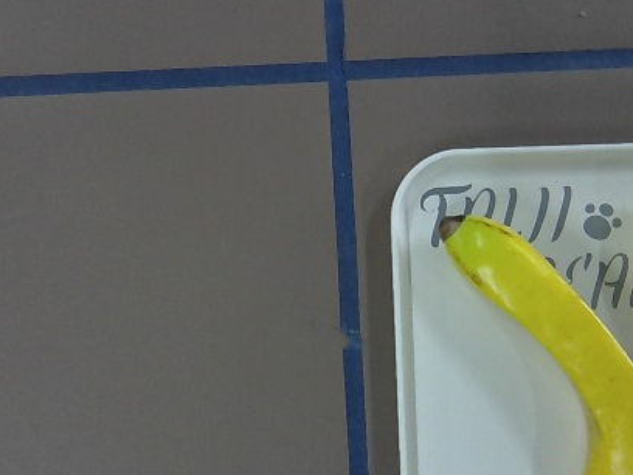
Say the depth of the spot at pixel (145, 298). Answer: 36.3 cm.
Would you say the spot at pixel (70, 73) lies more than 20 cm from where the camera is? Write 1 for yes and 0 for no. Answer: 1
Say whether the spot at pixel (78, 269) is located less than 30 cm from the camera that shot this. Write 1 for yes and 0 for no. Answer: 0
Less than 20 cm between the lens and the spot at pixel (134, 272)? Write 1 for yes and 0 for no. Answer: 0
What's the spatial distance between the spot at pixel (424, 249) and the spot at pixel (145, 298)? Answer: 14.5 cm.
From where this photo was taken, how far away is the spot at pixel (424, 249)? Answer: 37.2 cm.
